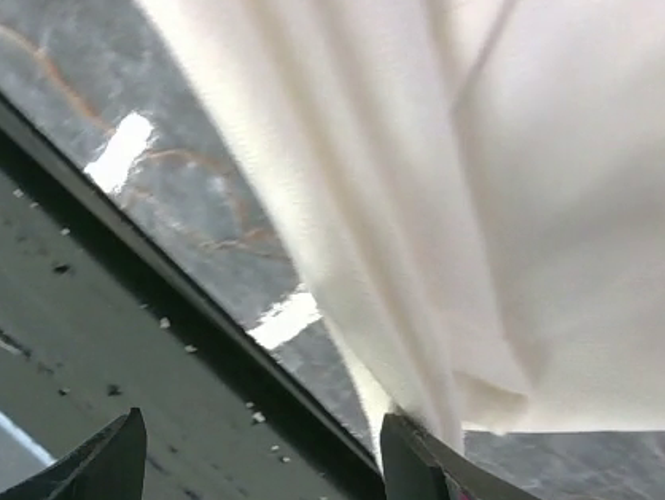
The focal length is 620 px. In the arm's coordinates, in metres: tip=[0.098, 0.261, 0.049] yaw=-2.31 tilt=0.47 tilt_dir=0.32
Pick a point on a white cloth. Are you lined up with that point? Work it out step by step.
White cloth: at (513, 164)
Spot straight below the gripper: (320, 335)
Error right in the picture ≈ 0.042 m
Error up in the picture ≈ 0.058 m
Picture right, in the arm's axes = (cos(yaw), sin(yaw)) = (cos(-2.31), sin(-2.31)) = (-0.674, -0.739)
Picture up, in the arm's axes = (-sin(yaw), cos(yaw)) = (0.739, -0.674)
Move = error right × picture right + error up × picture up = 0.042 × (-0.674, -0.739) + 0.058 × (0.739, -0.674) = (0.015, -0.070) m
Target = tip + move = (0.098, 0.261) + (0.015, -0.070) = (0.113, 0.191) m
Distance to move = √(0.015² + (-0.070)²) = 0.072 m
Lined up (within 0.02 m)? 0.072 ≥ 0.02, so no
